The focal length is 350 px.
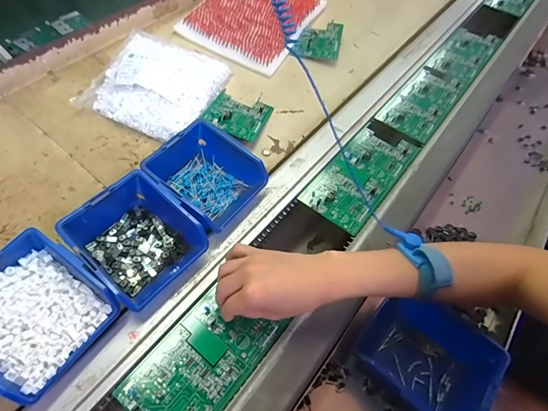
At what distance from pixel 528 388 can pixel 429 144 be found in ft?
1.626

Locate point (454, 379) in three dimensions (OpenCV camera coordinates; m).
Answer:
(0.213, 0.209, 0.454)

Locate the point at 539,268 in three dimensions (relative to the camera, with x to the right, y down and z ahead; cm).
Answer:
(24.9, 5.9, 36.6)

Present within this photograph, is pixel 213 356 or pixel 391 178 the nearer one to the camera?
pixel 213 356

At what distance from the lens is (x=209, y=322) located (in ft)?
1.300

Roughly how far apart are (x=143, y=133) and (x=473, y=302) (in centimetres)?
47.1

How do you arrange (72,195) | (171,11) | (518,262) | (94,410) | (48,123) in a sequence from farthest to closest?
(171,11)
(48,123)
(72,195)
(518,262)
(94,410)

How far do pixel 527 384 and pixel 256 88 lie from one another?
2.408 feet

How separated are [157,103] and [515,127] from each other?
674mm

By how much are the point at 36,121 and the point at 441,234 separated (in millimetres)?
633

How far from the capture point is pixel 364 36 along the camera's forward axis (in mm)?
780

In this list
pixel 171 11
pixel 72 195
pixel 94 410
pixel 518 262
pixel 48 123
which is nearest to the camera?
pixel 94 410

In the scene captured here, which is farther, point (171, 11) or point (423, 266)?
point (171, 11)

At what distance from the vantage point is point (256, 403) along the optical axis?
0.352 metres

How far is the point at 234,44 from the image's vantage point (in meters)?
0.662

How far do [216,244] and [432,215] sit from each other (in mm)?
352

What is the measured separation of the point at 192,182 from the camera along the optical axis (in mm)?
489

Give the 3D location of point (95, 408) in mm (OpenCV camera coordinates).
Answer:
(-177, 201, 335)

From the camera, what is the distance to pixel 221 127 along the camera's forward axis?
21.17 inches

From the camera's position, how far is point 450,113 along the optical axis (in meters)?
0.648

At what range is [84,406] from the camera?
1.075ft

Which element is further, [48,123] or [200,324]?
[48,123]

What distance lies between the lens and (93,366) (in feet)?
1.122
